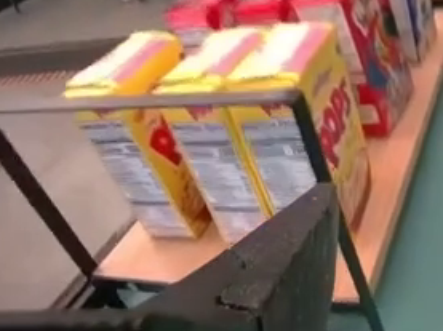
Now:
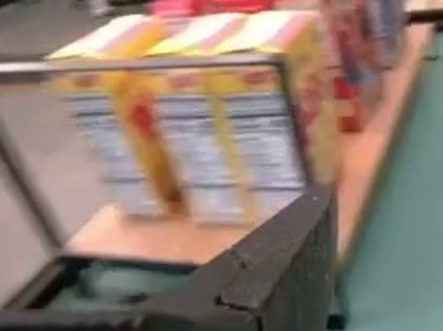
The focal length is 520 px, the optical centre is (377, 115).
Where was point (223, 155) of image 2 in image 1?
[246, 180]
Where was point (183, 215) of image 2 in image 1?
[209, 237]
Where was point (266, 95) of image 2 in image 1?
[286, 120]
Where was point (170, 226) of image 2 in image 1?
[197, 248]
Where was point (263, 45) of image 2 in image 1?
[280, 71]
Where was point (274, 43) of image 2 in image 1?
[291, 67]
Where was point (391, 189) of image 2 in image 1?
[421, 194]
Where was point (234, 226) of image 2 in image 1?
hidden
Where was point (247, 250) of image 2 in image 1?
on the gripper
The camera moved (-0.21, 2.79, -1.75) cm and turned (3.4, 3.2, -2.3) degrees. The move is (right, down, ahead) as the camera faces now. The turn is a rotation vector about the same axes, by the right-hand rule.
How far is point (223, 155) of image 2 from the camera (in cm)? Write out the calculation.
In image 1: (246, 180)
Lens distortion: small
With the camera's turn undone = (246, 180) rotated by (-3.4, -3.2, 2.3) degrees = (210, 207)
Parallax in y = 207 - 155 = 52 px
Pixels from centre = 207 - 115 = 92 px
Depth = (focal length * move down - pixels from centre * move ahead) / parallax = (520 * 2.79 - 92 * (-1.75)) / 52 = (1450.8 - (-161)) / 52 = 1611.8 / 52 = 31.0 cm
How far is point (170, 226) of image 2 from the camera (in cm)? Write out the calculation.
In image 1: (197, 248)
Lens distortion: small
With the camera's turn undone = (197, 248) rotated by (-3.4, -3.2, 2.3) degrees = (154, 276)
Parallax in y = 276 - 226 = 50 px
Pixels from centre = 276 - 115 = 161 px
Depth = (focal length * move down - pixels from centre * move ahead) / parallax = (520 * 2.79 - 161 * (-1.75)) / 50 = (1450.8 - (-281.75)) / 50 = 1732.55 / 50 = 34.7 cm
